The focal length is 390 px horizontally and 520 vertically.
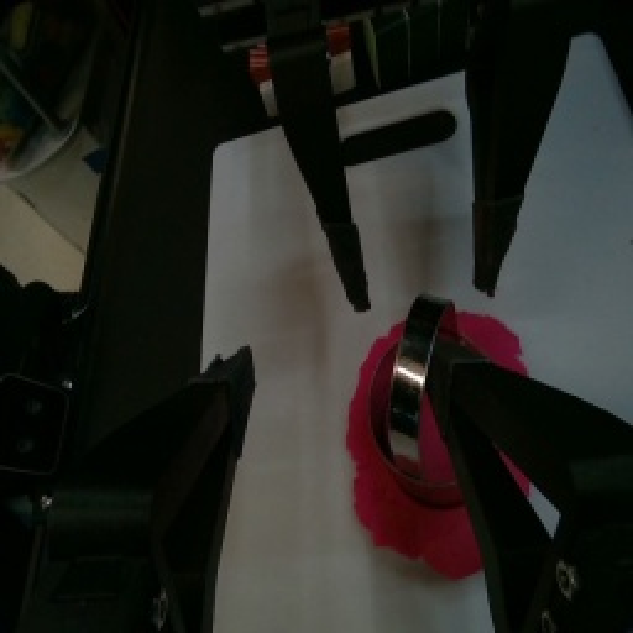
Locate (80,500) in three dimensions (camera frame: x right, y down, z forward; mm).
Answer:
(-43, 26, 71)

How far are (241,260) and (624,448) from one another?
0.691ft

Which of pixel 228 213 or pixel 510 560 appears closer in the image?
pixel 510 560

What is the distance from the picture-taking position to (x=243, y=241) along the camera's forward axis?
0.834ft

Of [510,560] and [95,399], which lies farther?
[95,399]

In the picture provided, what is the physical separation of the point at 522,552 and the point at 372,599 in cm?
8.7

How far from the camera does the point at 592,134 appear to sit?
0.709ft

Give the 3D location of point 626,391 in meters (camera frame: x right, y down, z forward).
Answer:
(0.138, 0.025, 0.170)

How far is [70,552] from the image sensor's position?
2.77 inches

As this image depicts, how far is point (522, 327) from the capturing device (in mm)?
193

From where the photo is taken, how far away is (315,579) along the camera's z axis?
0.577 ft

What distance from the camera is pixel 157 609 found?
0.249 ft

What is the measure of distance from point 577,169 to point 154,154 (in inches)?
11.58

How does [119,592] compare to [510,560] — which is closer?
[119,592]

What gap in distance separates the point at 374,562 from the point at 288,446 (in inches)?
2.31

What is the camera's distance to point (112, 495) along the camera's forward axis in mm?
71

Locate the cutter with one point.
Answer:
[424, 394]

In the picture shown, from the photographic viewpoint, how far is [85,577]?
6.9cm
